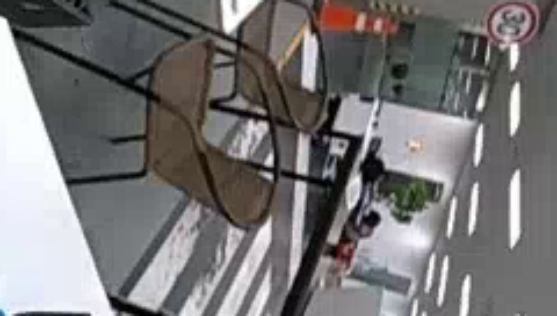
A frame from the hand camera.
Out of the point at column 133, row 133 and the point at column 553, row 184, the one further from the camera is the point at column 553, row 184.
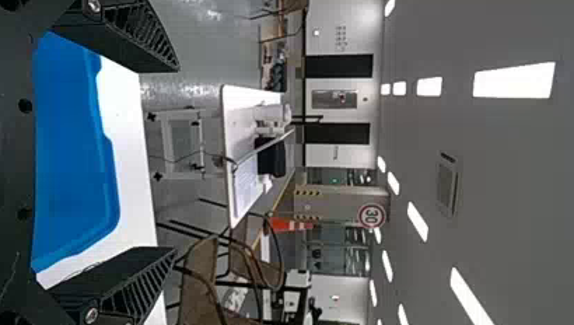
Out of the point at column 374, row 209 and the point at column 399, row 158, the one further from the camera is the point at column 399, row 158.
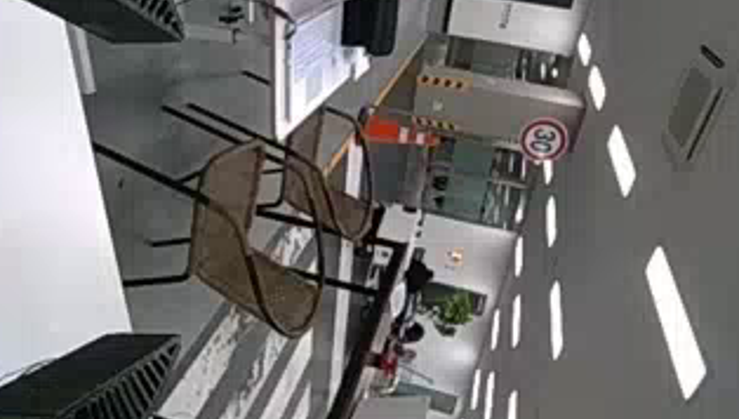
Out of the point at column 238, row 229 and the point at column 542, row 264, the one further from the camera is the point at column 542, row 264.
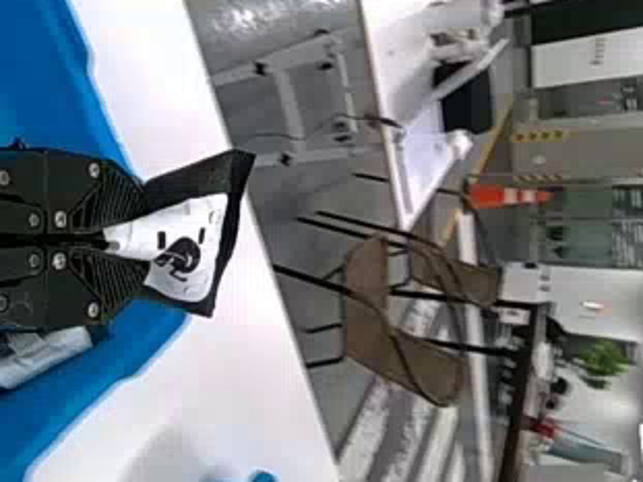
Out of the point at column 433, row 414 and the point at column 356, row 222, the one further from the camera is the point at column 433, row 414.
